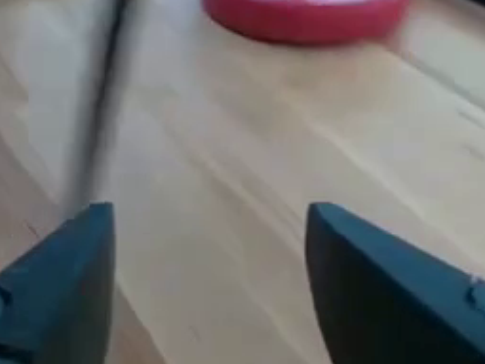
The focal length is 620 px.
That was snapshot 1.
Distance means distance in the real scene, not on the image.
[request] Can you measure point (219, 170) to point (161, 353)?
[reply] Roughly 0.104 metres.
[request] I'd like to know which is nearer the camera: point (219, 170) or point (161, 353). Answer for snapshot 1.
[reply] Point (161, 353).
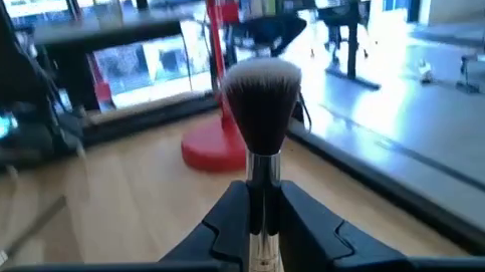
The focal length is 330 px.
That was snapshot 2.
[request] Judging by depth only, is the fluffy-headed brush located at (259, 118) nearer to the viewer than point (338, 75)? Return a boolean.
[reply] True
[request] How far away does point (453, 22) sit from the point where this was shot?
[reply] Roughly 4.371 metres.
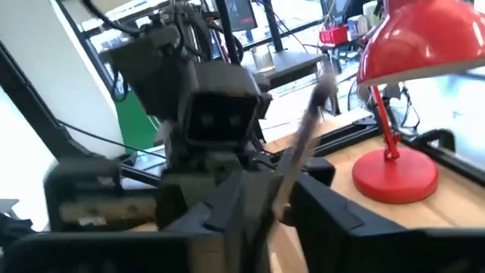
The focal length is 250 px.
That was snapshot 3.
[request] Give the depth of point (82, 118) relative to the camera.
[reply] Roughly 3.009 metres.
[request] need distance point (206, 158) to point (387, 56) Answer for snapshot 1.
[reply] Roughly 0.147 metres.
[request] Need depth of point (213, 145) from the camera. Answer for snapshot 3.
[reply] Roughly 0.178 metres.
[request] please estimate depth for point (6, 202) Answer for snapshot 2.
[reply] Roughly 0.444 metres.
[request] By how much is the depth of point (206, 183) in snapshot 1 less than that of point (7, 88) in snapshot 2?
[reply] 0.168 metres.
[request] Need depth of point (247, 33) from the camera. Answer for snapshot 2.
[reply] Roughly 2.965 metres.
